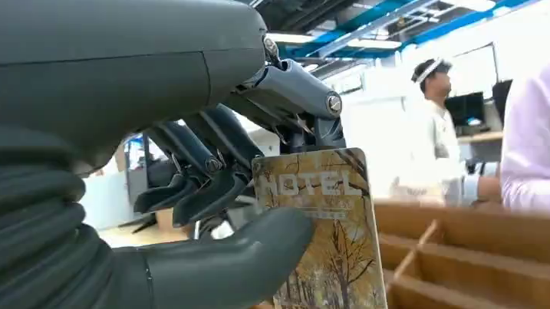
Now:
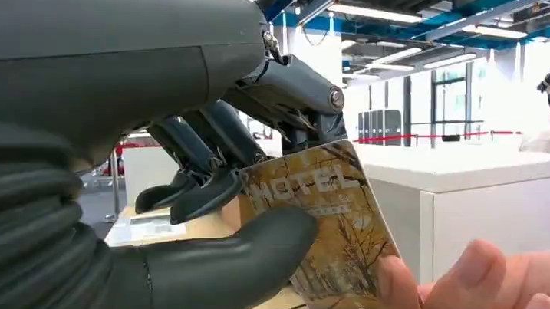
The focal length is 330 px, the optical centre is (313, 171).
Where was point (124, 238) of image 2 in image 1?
hidden
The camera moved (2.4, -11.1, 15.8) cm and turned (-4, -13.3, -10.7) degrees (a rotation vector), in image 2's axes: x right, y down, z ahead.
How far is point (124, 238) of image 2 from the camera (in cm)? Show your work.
Same point in image 1: hidden, so can't triangulate
Depth by eye ~ 90.6 cm
